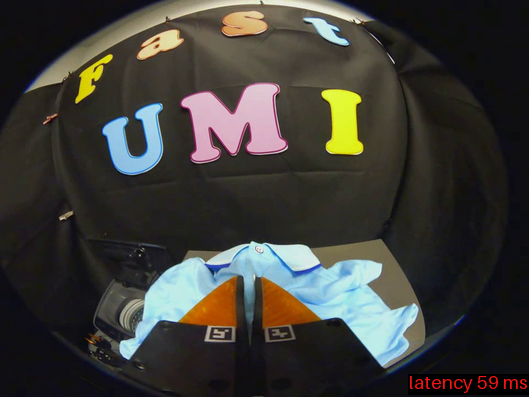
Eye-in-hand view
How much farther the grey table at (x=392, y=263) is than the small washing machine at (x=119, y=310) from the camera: 0.179 meters.
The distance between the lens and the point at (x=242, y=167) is 0.651 meters.
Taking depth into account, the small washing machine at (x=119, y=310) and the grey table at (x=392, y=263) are 1.079 meters apart.
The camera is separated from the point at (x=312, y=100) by 0.537 meters.
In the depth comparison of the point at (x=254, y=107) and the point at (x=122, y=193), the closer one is the point at (x=254, y=107).
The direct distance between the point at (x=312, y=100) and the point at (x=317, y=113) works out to 0.055 meters.
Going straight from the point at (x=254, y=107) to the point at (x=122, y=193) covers 0.716 meters.
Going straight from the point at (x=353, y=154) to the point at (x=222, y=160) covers 0.496 meters.
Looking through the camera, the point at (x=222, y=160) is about 0.637 meters away.
